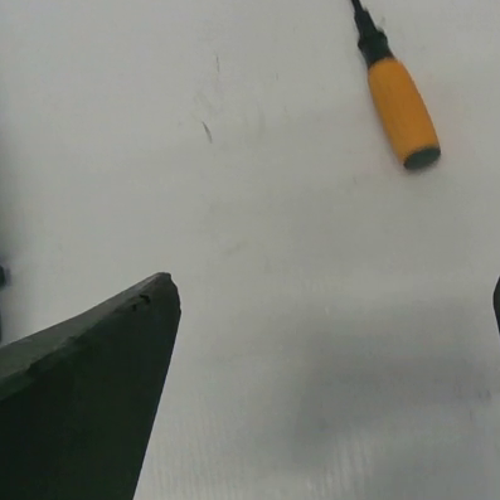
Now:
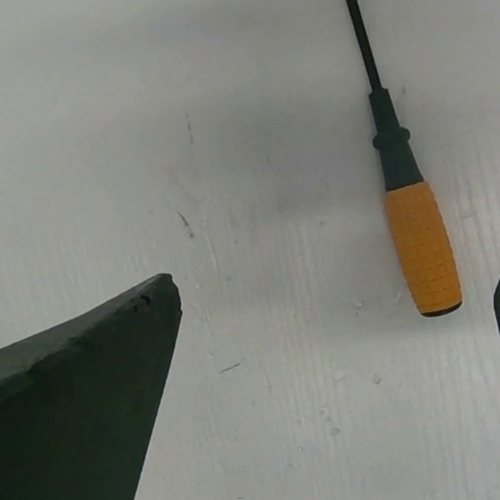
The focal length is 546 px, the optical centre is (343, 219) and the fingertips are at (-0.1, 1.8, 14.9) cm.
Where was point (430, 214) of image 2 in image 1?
[403, 80]
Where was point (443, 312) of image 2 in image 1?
[422, 162]
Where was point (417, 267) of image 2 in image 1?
[393, 114]
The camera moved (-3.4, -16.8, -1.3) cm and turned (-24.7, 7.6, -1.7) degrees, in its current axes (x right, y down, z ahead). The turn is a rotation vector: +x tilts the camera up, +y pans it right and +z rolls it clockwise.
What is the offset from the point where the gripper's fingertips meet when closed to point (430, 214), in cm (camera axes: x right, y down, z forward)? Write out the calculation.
Same point in image 1: (403, 80)
Lens distortion: small
Without the rotation = (403, 80) rotated by (24.7, -7.6, 1.7) degrees = (344, -219)
Shift in y = -219 - 214 = -433 px
Pixels from centre = -219 - 219 = -438 px
Depth = (focal length × move down - pixels from centre × move ahead) / shift = (546 × (-16.8) - (-438) × (-1.3)) / (-433) = (-9172.8 - 569.4) / (-433) = -9742.2 / (-433) = 22.5 cm
Right of the camera = (x - centre x) × depth / focal length = (430 - 343) × 22.5 / 546 = 3.6 cm
Down from the camera = (y - centre y) × depth / focal length = (214 - 219) × 22.5 / 546 = -0.2 cm
From the fingertips = (right, down, depth) - fingertips = (3.6, -0.2, 22.5) - (-0.1, 1.8, 14.9) = (3.7, -2.0, 7.6) cm
Is that point where the fingertips would close? no
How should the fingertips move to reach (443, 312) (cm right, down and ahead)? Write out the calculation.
Same point in image 1: (422, 162)
Lens distortion: small
Without the rotation = (422, 162) rotated by (24.7, -7.6, 1.7) degrees = (360, -101)
Shift in y = -101 - 312 = -413 px
Pixels from centre = -101 - 219 = -320 px
Depth = (focal length × move down - pixels from centre × move ahead) / shift = (546 × (-16.8) - (-320) × (-1.3)) / (-413) = (-9172.8 - 416) / (-413) = -9588.8 / (-413) = 23.2 cm
Right of the camera = (x - centre x) × depth / focal length = (443 - 343) × 23.2 / 546 = 4.2 cm
Down from the camera = (y - centre y) × depth / focal length = (312 - 219) × 23.2 / 546 = 4.0 cm
From the fingertips = (right, down, depth) - fingertips = (4.2, 4.0, 23.2) - (-0.1, 1.8, 14.9) = (4.3, 2.2, 8.3) cm
Is that point where the fingertips would close? no
